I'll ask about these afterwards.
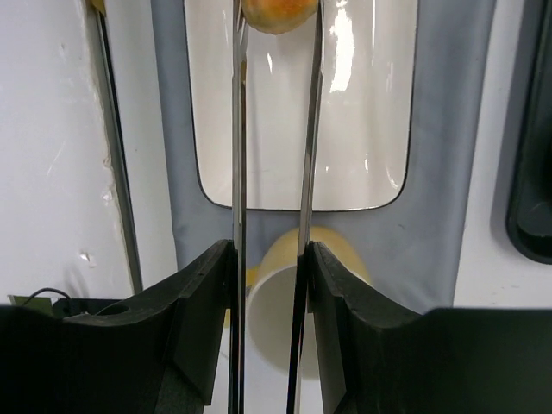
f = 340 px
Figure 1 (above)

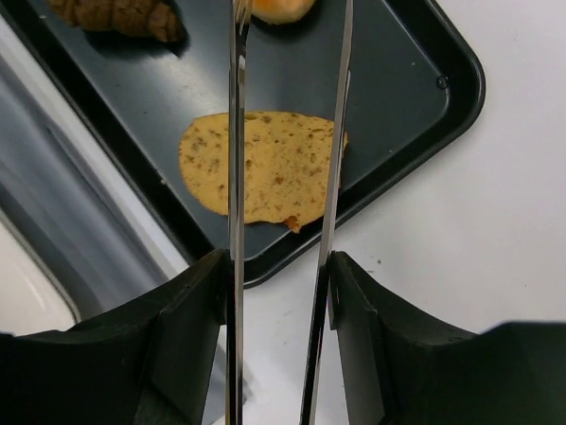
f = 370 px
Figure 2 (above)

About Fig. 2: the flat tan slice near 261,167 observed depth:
0.250 m
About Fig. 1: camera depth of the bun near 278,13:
0.174 m
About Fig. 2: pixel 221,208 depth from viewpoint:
0.253 m
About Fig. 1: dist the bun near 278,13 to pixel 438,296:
0.242 m
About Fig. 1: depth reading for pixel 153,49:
0.261 m
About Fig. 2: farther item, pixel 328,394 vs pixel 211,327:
Pixel 328,394
